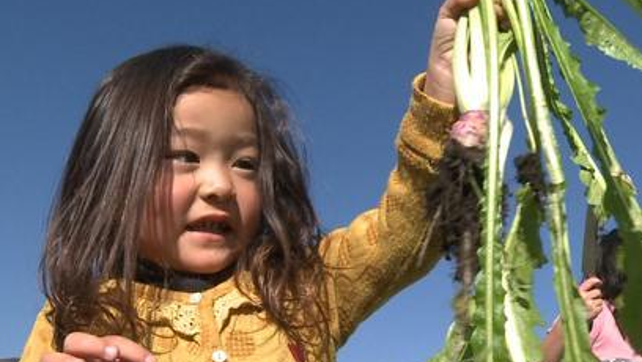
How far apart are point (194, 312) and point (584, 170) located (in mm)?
945

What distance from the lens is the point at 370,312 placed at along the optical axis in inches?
73.6

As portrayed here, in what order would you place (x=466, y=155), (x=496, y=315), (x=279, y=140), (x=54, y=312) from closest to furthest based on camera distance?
1. (x=496, y=315)
2. (x=466, y=155)
3. (x=54, y=312)
4. (x=279, y=140)

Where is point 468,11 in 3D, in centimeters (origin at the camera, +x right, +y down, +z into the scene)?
(23, -26, 133)

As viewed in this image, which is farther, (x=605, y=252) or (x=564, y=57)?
(x=605, y=252)

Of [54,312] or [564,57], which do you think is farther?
[54,312]

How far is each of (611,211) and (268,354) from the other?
921mm

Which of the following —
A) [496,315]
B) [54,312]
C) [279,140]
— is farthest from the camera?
[279,140]

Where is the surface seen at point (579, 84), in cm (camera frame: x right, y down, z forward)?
(34, -13, 116)

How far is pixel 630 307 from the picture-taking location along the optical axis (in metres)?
1.02

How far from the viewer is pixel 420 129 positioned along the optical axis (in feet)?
5.27

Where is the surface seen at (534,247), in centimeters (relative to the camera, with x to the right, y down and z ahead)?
(27, 8, 108)

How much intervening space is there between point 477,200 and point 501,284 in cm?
21

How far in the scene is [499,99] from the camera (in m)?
1.16

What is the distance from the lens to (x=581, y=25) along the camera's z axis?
4.60 ft

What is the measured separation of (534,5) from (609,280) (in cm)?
139

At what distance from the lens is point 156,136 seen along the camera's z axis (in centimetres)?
185

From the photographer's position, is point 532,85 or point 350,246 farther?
point 350,246

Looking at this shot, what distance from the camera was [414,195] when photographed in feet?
5.45

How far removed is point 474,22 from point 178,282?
92 cm

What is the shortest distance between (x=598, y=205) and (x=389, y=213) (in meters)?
0.62

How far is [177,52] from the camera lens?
2.14 meters

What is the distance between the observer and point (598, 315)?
2.83m
